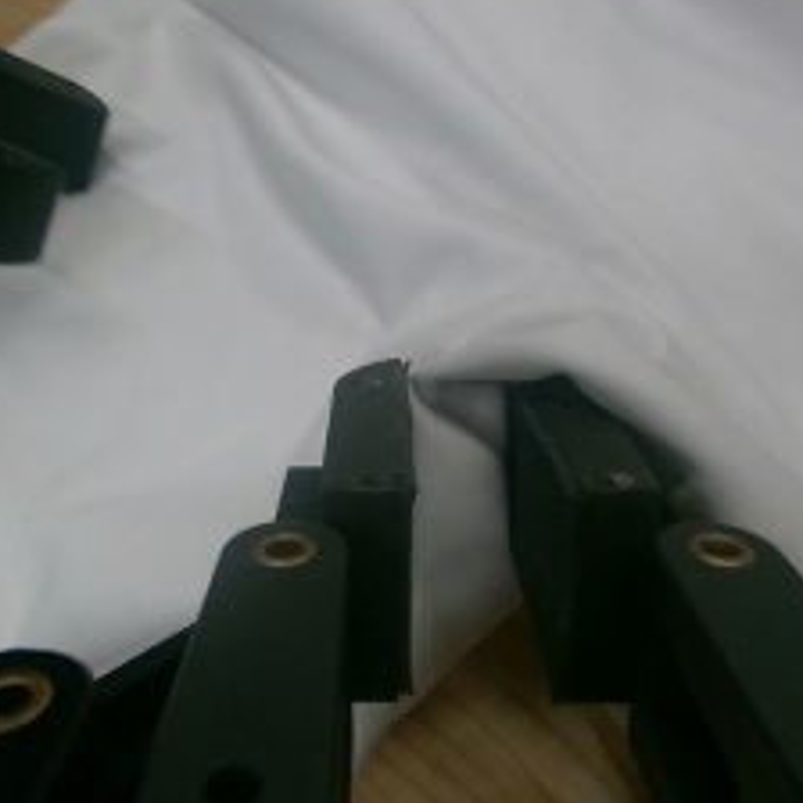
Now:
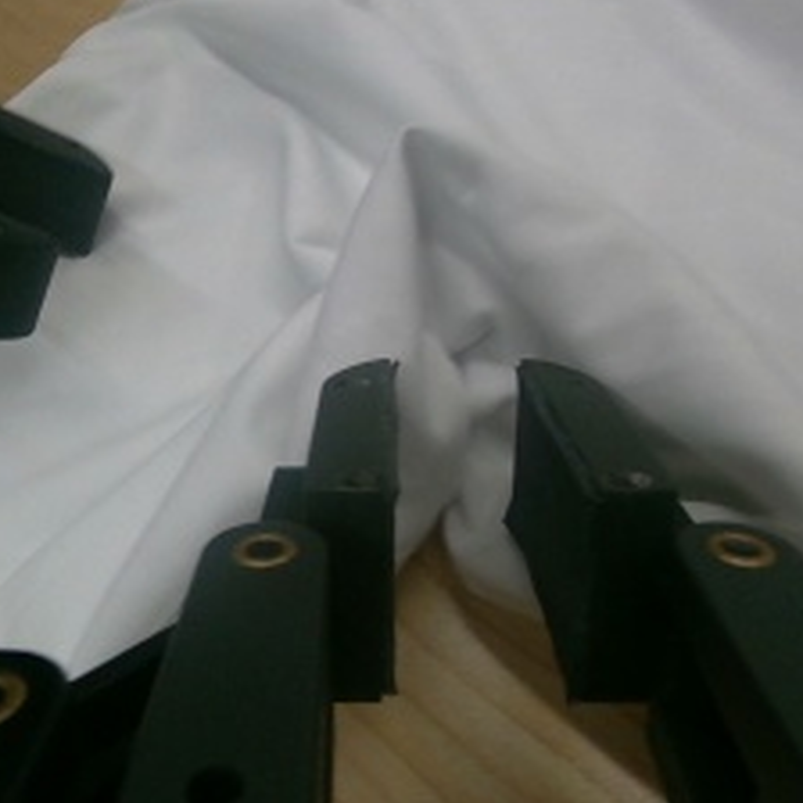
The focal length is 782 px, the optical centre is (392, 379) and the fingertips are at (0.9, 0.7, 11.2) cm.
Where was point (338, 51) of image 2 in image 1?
[316, 2]
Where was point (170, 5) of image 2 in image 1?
out of view
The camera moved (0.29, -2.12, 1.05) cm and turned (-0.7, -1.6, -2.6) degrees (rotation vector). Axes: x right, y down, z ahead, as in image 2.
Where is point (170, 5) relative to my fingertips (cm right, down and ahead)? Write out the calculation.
Match in image 1: out of view, so can't triangulate
Depth ≈ 21.8 cm
Right of the camera = (x − centre x) × depth / focal length = (170 − 392) × 21.8 / 782 = -6.2 cm
Down from the camera = (y − centre y) × depth / focal length = (5 − 379) × 21.8 / 782 = -10.4 cm
Offset = (right, down, depth) − fingertips = (-6.2, -10.4, 21.8) − (0.9, 0.7, 11.2) = (-7.1, -11.1, 10.6) cm
If I closed now, would that point be between the fingertips? no
